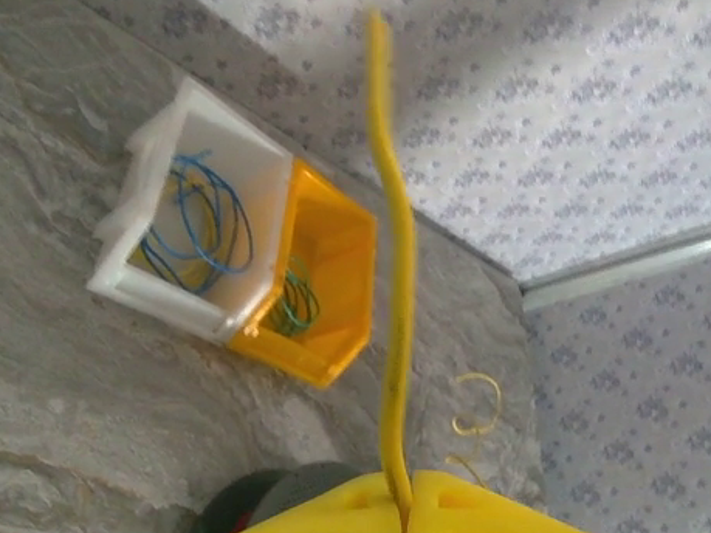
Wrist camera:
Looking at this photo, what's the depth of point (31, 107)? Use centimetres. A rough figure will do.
47 cm
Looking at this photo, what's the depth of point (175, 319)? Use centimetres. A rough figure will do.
48 cm
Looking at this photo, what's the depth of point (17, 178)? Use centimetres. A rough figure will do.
45 cm
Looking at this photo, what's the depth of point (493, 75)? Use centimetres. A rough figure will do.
64 cm
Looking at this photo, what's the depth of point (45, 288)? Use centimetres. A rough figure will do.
44 cm
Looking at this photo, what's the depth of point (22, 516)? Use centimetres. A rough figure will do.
39 cm
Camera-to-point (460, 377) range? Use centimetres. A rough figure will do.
83 cm
